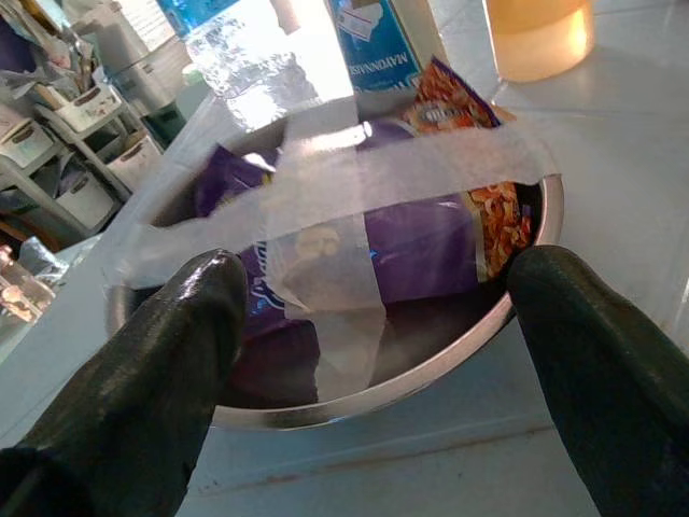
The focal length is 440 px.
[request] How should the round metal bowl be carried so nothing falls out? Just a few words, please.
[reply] Keep it level and upright.
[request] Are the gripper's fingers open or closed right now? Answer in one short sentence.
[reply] The gripper is open, with its two dark fingers spread wide apart.
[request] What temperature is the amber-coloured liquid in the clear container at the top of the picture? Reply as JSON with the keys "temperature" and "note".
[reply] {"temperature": null, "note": "The photo can't show how warm or cold the liquid is."}
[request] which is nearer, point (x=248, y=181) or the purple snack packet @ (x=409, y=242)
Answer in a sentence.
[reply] Weighing point (x=248, y=181) against the purple snack packet @ (x=409, y=242) for camera distance, the nearer is the purple snack packet @ (x=409, y=242).
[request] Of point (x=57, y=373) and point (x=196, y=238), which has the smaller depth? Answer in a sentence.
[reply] Depth-wise, of point (x=57, y=373) and point (x=196, y=238), the nearer is point (x=196, y=238).
